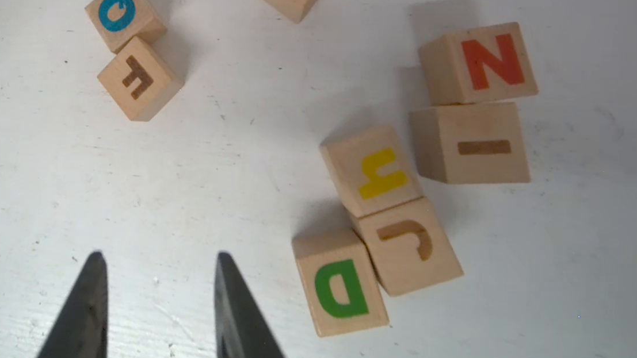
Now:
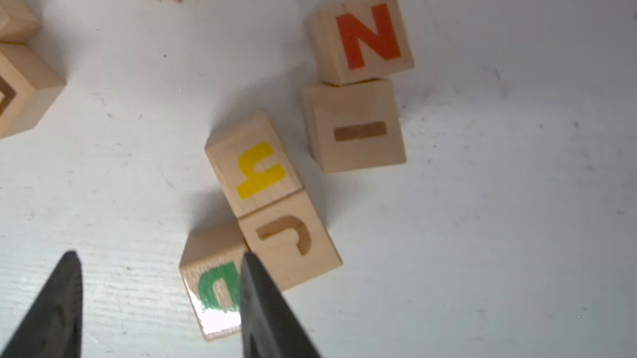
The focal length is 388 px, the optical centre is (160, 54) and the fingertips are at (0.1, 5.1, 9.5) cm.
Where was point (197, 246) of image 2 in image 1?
[305, 247]
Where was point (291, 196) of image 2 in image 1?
[412, 202]
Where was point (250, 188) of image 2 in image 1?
[372, 190]
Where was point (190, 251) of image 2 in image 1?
[300, 250]
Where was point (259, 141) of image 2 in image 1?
[382, 147]
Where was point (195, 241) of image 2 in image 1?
[300, 244]
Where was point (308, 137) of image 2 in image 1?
[419, 156]
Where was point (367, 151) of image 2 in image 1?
[491, 167]
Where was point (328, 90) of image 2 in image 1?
[450, 108]
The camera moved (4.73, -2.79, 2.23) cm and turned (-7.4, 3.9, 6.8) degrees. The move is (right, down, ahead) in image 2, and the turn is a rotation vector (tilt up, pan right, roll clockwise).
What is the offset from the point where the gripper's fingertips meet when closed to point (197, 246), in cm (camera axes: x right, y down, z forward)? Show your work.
In image 1: (305, 247)
Lens distortion: small
With the camera's turn undone = (305, 247) rotated by (7.4, -3.9, -6.8) degrees = (287, 169)
Disparity in x = 287 - 197 = 90 px
Pixels from centre = 287 - 160 = 127 px
Depth = (focal length * move right - pixels from centre * move ahead) / disparity = (388 * 4.73 - 127 * 2.23) / 90 = (1835.24 - 283.21) / 90 = 1552.03 / 90 = 17.2 cm
Right of the camera ≈ 1.6 cm
Down from the camera ≈ 8.0 cm
Offset = (right, down, depth) - fingertips = (1.6, 8.0, 17.2) - (0.1, 5.1, 9.5) = (1.5, 2.9, 7.7) cm
Between the fingers? no
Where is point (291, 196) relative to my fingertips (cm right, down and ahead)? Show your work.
In image 1: (412, 202)
Lens distortion: small
With the camera's turn undone = (412, 202) rotated by (7.4, -3.9, -6.8) degrees = (380, 116)
Disparity in x = 380 - 291 = 89 px
Pixels from centre = 380 - 160 = 220 px
Depth = (focal length * move right - pixels from centre * move ahead) / disparity = (388 * 4.73 - 220 * 2.23) / 89 = (1835.24 - 490.6) / 89 = 1344.64 / 89 = 15.1 cm
Right of the camera ≈ 5.1 cm
Down from the camera ≈ 5.2 cm
Offset = (right, down, depth) - fingertips = (5.1, 5.2, 15.1) - (0.1, 5.1, 9.5) = (5.0, 0.1, 5.6) cm
Between the fingers? no
